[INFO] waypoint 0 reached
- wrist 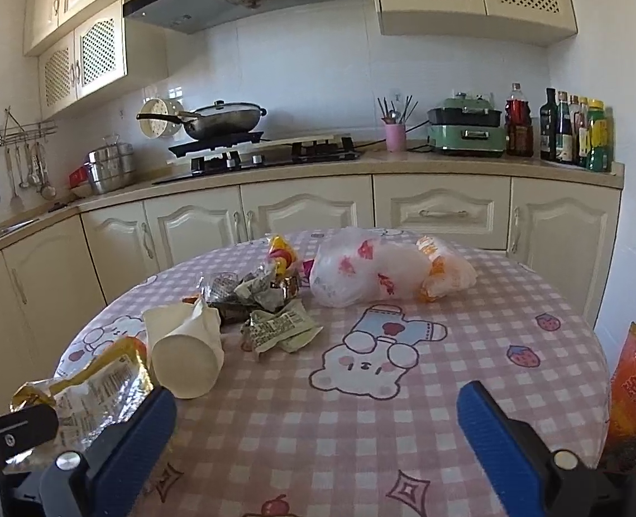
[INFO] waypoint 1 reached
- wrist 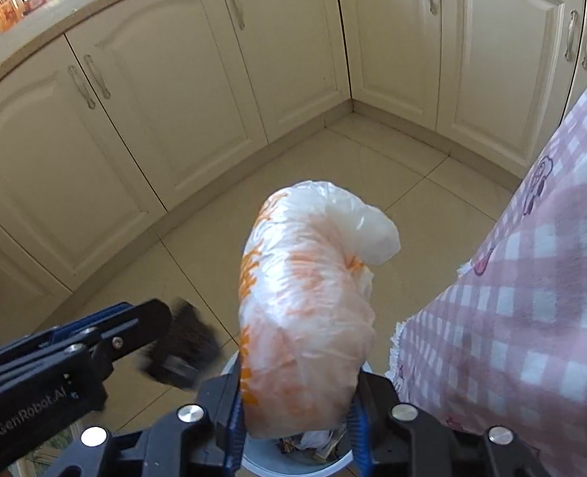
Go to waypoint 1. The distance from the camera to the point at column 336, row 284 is 4 inches.
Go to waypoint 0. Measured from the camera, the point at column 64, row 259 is 45 inches away.
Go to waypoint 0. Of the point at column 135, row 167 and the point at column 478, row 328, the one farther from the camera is the point at column 135, row 167.
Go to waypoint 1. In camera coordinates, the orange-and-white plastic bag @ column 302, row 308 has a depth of 3 inches.
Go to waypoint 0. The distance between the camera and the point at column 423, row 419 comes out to 8 inches.
